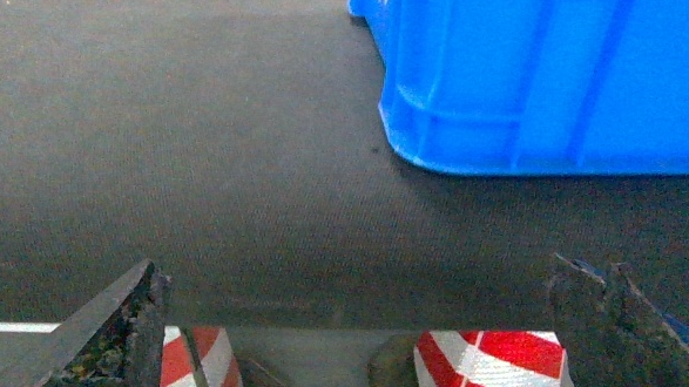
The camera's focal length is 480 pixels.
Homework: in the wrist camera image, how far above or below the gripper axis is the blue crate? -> 3.6 cm up relative to the gripper axis.
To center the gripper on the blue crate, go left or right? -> That's right.
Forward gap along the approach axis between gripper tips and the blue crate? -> About 10.4 cm.
